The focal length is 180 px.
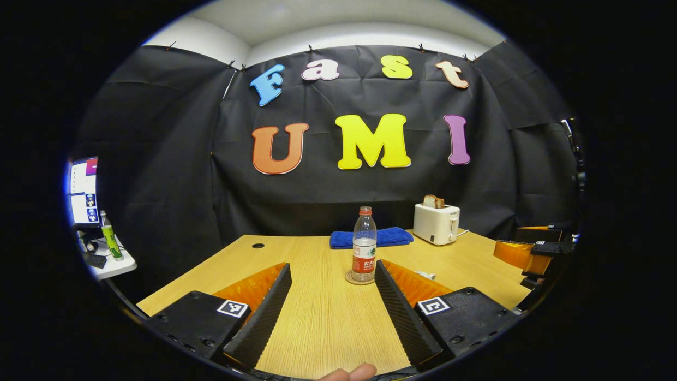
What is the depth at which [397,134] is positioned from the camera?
73.5 centimetres

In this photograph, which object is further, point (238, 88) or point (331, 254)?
point (238, 88)

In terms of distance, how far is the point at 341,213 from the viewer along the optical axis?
2.521ft

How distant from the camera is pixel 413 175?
731 mm

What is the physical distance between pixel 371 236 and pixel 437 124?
28.25 inches

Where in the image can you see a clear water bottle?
[363,244]

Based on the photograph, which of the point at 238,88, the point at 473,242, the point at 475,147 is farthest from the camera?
the point at 238,88

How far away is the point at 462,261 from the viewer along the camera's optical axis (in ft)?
1.310

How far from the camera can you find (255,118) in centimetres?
77.9

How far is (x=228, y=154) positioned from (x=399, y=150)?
2.773 ft

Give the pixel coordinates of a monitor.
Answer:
(84,184)

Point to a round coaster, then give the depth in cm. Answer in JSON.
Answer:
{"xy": [358, 279], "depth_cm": 38.2}

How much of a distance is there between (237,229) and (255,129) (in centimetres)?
60.0

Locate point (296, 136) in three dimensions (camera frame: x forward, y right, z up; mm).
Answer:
(774, -200, 296)

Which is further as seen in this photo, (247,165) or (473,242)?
(247,165)

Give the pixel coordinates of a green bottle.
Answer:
(107, 235)

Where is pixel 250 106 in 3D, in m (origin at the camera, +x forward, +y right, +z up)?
(0.777, -0.493, 0.538)

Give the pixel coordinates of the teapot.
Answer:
(425, 274)

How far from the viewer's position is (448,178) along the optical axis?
2.364 feet

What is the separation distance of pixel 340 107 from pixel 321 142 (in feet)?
0.729

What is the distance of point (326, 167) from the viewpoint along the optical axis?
0.765 meters

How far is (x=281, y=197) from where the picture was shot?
761mm
